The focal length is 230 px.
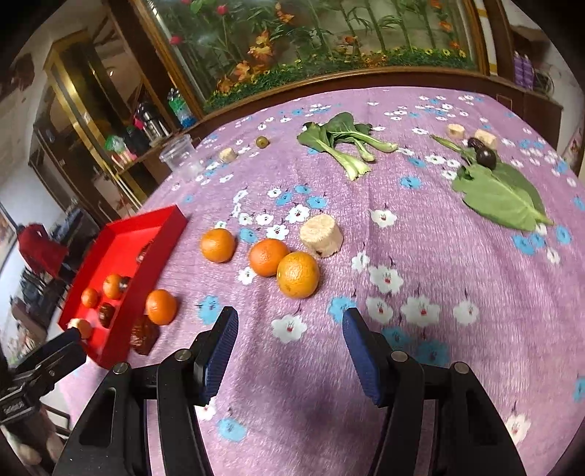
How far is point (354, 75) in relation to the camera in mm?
846

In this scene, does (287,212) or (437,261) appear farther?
(287,212)

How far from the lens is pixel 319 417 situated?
108mm

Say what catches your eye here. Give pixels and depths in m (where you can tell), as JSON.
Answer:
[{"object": "pale chunk", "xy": [322, 235], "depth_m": 0.169}, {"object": "large leaf", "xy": [501, 198]}, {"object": "small green fruit", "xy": [261, 142], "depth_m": 0.377}, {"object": "purple flowered tablecloth", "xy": [421, 256], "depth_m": 0.153}]

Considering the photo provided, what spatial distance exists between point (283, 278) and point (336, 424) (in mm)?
103

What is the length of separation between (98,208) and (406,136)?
4024 millimetres

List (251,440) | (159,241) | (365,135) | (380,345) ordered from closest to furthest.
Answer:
(380,345) < (251,440) < (159,241) < (365,135)

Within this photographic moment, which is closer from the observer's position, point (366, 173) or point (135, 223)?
point (366, 173)

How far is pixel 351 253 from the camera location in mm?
177

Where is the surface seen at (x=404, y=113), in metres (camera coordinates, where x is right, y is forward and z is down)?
(0.215, 0.321, -0.259)

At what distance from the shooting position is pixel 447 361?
0.10m

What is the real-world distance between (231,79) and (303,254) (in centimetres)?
141.4

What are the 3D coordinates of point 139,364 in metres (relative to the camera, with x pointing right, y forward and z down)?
(-0.156, 0.173, 0.116)

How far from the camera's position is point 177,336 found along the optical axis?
0.595ft

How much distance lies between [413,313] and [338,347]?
55 millimetres

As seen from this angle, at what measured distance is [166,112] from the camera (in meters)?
1.19

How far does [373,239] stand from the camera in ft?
0.56

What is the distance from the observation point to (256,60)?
91.1 centimetres
